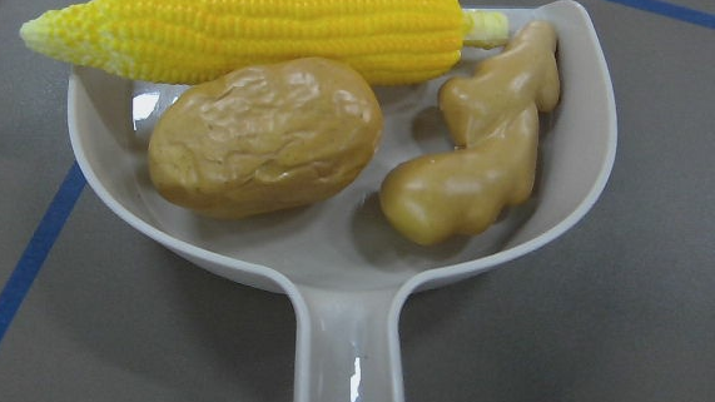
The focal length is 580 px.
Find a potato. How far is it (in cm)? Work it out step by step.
Location: (266, 138)
Opposite edges: (149, 160), (382, 115)
Apparent span = sqrt((382 - 149)^2 + (160 - 115)^2) = 237 px
Physical span: about 8.5 cm
Depth = focal length * physical span / apparent span = 580 * 8.5 / 237 = 20.8 cm
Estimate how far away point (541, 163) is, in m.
0.253
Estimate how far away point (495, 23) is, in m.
0.260
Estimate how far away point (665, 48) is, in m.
0.300
